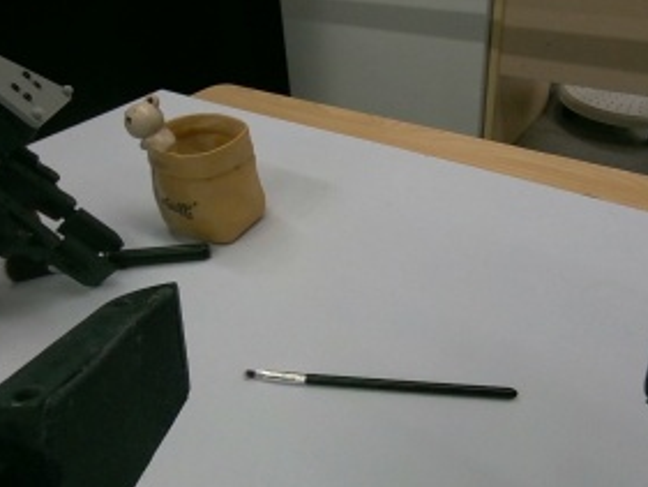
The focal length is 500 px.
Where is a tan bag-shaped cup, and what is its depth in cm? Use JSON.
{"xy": [211, 195], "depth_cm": 35.8}
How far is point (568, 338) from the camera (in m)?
0.293
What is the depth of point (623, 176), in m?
0.465
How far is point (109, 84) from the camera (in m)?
1.139
